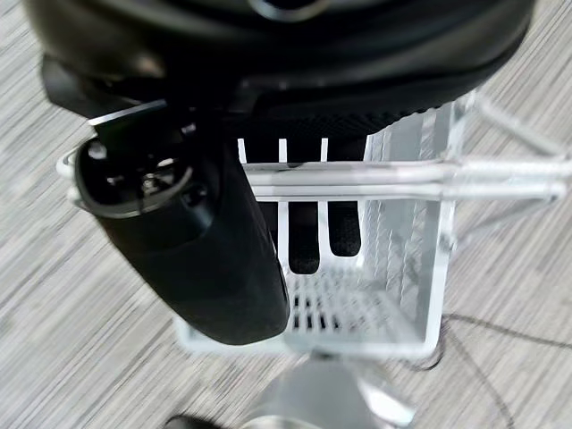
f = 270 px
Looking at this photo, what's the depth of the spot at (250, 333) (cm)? Approx. 9.0 cm.
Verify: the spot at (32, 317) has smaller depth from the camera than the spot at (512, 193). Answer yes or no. No.
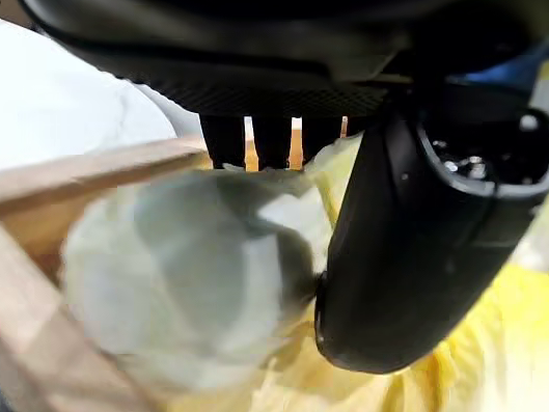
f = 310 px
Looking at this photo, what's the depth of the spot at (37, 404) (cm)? Approx. 8.5 cm.
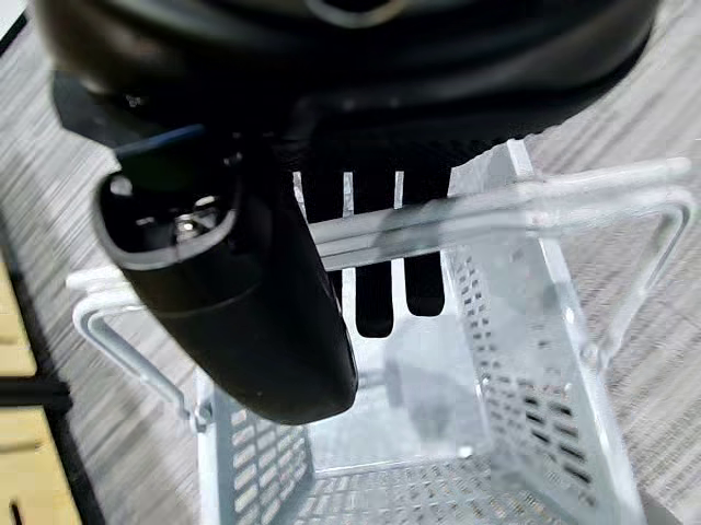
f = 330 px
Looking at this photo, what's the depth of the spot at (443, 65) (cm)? Approx. 5.6 cm.
